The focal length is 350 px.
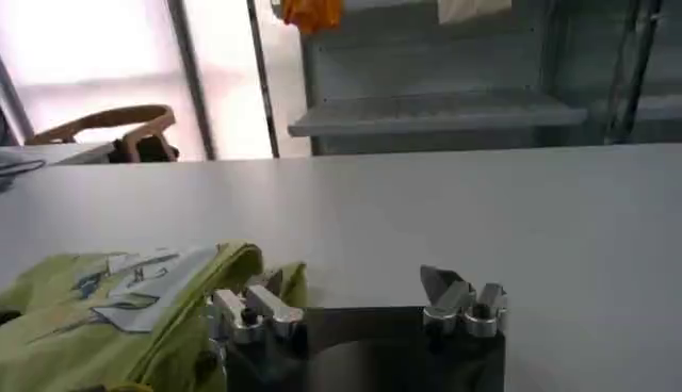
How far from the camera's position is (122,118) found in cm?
185.9

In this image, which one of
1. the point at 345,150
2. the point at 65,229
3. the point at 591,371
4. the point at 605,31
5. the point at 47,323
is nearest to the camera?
the point at 591,371

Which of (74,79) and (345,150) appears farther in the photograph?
(74,79)

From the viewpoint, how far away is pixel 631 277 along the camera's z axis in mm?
269

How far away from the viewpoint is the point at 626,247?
0.304 m

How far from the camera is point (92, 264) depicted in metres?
0.285

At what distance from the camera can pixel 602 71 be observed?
1.148 meters

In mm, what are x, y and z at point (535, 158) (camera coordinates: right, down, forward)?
(284, -67, 524)

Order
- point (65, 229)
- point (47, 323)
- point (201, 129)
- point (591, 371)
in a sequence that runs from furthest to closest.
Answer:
point (201, 129)
point (65, 229)
point (47, 323)
point (591, 371)

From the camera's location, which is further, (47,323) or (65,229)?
(65,229)

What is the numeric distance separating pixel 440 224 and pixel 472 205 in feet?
0.200

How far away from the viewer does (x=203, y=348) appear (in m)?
0.219

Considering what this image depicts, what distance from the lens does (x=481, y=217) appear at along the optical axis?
37.4cm

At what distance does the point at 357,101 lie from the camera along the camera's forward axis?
1.407 meters

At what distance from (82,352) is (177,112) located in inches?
77.99

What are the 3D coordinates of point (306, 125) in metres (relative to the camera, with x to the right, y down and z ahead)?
(-0.129, -0.258, 1.175)

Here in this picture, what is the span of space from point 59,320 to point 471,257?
0.308m

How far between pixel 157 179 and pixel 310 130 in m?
0.632

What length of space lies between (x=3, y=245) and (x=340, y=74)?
1218 mm

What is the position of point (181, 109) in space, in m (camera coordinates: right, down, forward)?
(-0.890, -0.510, 1.913)

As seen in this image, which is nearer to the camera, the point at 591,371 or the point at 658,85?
the point at 591,371

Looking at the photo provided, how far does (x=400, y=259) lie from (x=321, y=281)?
7.4 centimetres

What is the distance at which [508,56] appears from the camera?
1294 mm
